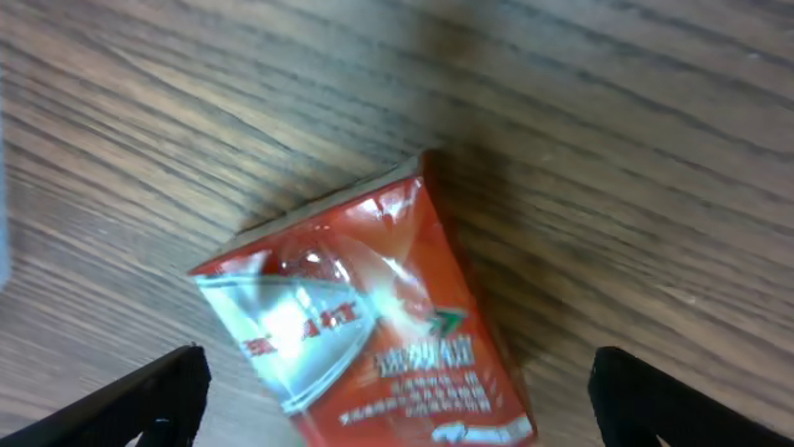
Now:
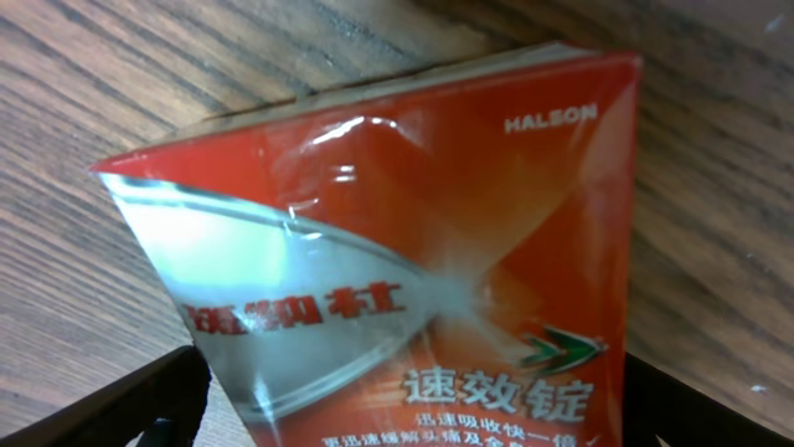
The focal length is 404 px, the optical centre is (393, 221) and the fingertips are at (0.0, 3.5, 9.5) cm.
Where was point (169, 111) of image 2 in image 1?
[222, 218]
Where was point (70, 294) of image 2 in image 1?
[140, 345]
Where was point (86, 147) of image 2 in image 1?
[166, 242]
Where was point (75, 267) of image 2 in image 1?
[147, 324]
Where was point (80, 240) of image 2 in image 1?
[152, 303]
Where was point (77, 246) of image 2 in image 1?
[150, 308]
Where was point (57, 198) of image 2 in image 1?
[141, 275]
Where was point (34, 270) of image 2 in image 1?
[117, 328]
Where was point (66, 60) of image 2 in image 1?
[159, 193]
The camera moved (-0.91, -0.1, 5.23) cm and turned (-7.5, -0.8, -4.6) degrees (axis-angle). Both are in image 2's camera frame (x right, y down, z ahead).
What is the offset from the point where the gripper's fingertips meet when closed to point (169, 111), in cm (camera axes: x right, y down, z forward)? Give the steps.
In image 1: (222, 218)
Lens distortion: small
Without the rotation = (222, 218) rotated by (7.5, 0.8, 4.6) degrees = (230, 151)
Parallax in x = 230 - 169 = 61 px
Pixels from centre = 230 - 393 = -163 px
Depth = (focal length · move right - pixels from centre · move ahead) / parallax = (404 · (-0.91) - (-163) · 5.23) / 61 = (-367.64 - (-852.49)) / 61 = 484.85 / 61 = 7.9 cm
Right of the camera = (x - centre x) · depth / focal length = (169 - 393) · 7.9 / 404 = -4.4 cm
Down from the camera = (y - centre y) · depth / focal length = (111 - 221) · 7.9 / 404 = -2.2 cm
Offset = (right, down, depth) - fingertips = (-4.4, -2.2, 7.9) - (0.0, 3.5, 9.5) = (-4.4, -5.7, -1.6) cm
If I closed now, would that point be between the fingertips? no
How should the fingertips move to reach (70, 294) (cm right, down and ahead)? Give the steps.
In image 1: (140, 345)
Lens distortion: small
Without the rotation = (140, 345) rotated by (7.5, 0.8, 4.6) degrees = (148, 269)
Parallax in x = 148 - 70 = 78 px
Pixels from centre = 148 - 393 = -245 px
Depth = (focal length · move right - pixels from centre · move ahead) / parallax = (404 · (-0.91) - (-245) · 5.23) / 78 = (-367.64 - (-1281.35)) / 78 = 913.71 / 78 = 11.7 cm
Right of the camera = (x - centre x) · depth / focal length = (70 - 393) · 11.7 / 404 = -9.4 cm
Down from the camera = (y - centre y) · depth / focal length = (294 - 221) · 11.7 / 404 = 2.1 cm
Offset = (right, down, depth) - fingertips = (-9.4, 2.1, 11.7) - (0.0, 3.5, 9.5) = (-9.4, -1.4, 2.2) cm
If I closed now, would that point be between the fingertips? no
